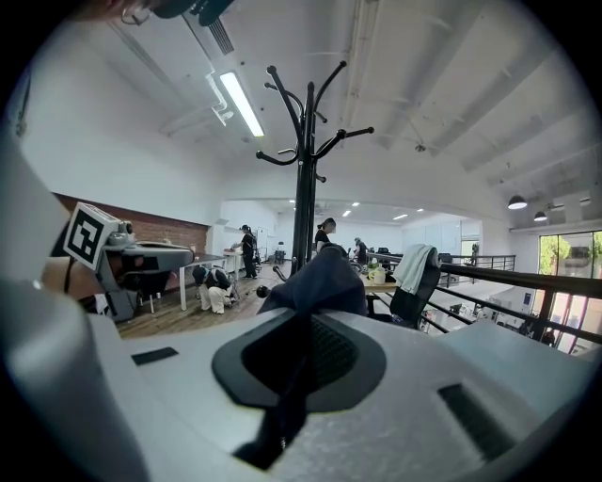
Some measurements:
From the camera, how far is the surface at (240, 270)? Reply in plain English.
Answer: 13.5 ft.
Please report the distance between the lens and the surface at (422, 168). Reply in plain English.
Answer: It's about 8.8 ft away.
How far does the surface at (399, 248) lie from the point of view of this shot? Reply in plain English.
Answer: The camera is 14.9 ft from the surface at (399, 248).
